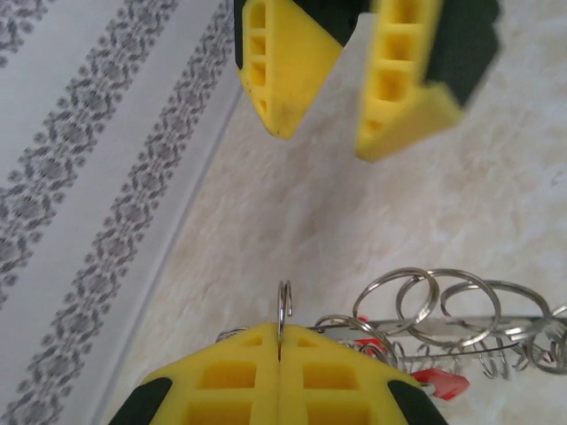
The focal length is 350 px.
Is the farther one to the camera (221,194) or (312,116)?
(221,194)

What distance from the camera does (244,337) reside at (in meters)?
0.082

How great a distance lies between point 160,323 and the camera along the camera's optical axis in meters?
0.503

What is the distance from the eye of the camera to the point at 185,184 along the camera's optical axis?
632 mm

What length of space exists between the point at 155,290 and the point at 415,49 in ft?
1.745

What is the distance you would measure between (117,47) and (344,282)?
0.496 m

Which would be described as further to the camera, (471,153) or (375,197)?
(375,197)

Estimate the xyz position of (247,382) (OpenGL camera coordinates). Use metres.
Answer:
(-0.006, -0.035, -0.073)

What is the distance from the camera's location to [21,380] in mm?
451

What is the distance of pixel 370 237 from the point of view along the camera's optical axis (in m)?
0.366

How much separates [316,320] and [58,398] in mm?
397

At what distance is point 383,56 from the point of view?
11.5 cm

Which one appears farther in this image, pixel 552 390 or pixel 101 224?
pixel 101 224

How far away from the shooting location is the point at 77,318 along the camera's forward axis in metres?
0.500

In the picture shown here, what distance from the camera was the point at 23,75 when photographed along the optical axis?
1.479 ft

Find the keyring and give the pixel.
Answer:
(443, 302)

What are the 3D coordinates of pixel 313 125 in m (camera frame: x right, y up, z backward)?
(0.052, 0.131, -0.507)

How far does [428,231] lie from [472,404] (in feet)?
0.482
